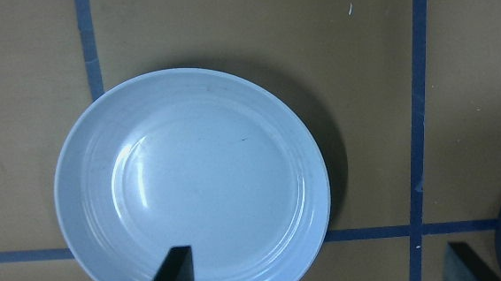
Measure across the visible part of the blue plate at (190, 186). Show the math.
Physical size ≈ 20.0 cm
Edge pixels: (57, 160), (328, 222)
Size in the image = √((328 - 57)² + (222 - 160)²) = 278 px
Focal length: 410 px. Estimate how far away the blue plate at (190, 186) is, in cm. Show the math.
Depth = focal length · physical size / size in the image = 410 · 20.0 / 278 = 29.5 cm
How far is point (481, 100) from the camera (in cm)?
31.0
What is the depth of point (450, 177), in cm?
32.4
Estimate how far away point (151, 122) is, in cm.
30.5
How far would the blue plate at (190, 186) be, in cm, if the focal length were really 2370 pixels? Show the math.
Depth = focal length · physical size / size in the image = 2370 · 20.0 / 278 = 170.5 cm
